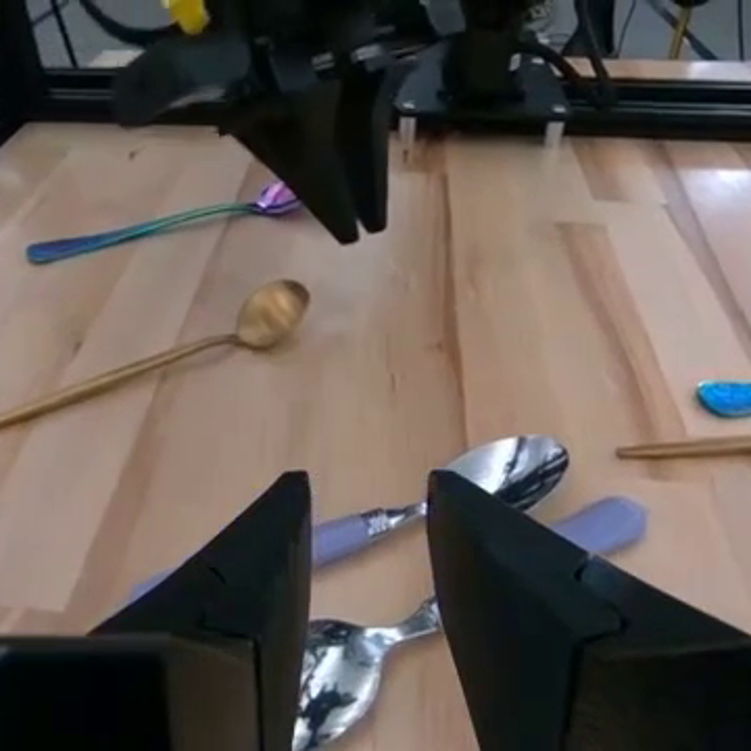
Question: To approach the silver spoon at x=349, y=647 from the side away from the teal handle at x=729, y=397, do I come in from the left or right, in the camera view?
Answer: left

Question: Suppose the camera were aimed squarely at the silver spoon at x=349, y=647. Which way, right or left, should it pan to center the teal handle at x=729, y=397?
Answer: right

